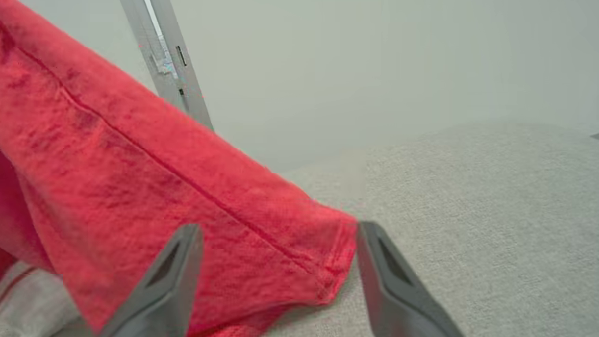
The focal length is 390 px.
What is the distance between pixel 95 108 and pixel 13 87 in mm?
44

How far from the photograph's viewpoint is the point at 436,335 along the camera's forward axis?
0.073 meters

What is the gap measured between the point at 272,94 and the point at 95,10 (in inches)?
13.23

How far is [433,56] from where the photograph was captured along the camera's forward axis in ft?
2.620

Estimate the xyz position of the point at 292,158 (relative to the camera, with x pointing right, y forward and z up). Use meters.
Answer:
(-0.014, 0.827, 0.019)

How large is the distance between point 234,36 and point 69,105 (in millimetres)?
544

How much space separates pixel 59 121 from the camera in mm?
207

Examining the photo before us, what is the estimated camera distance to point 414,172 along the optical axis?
393mm

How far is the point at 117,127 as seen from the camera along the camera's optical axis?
0.214m

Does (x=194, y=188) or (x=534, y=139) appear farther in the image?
(x=534, y=139)

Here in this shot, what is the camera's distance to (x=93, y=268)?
0.712 feet

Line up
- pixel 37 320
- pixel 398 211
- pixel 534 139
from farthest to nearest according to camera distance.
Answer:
pixel 534 139
pixel 398 211
pixel 37 320

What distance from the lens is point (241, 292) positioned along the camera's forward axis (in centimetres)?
22.7

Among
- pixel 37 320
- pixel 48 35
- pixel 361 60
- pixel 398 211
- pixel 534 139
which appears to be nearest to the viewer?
pixel 48 35

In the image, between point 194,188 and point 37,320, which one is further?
point 37,320

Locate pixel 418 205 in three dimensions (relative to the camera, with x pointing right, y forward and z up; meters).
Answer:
(0.100, 0.336, -0.032)

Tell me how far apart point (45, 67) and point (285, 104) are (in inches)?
23.15

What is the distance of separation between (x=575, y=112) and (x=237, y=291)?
955mm

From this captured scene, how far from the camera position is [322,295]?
24.7 cm

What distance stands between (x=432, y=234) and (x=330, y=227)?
0.304 feet

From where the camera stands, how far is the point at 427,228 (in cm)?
30.4

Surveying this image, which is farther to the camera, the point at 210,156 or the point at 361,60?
the point at 361,60

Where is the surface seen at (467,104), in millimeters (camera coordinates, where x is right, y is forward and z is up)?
(348, 854, 131)
